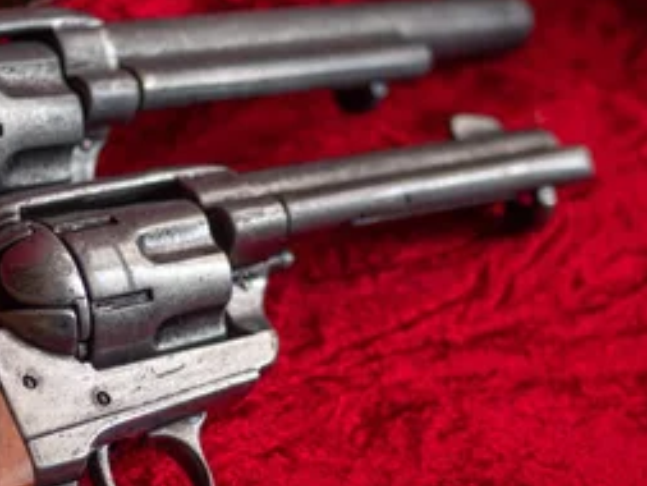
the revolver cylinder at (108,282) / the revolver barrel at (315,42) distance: 14.3cm.
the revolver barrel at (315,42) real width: 2.1cm.
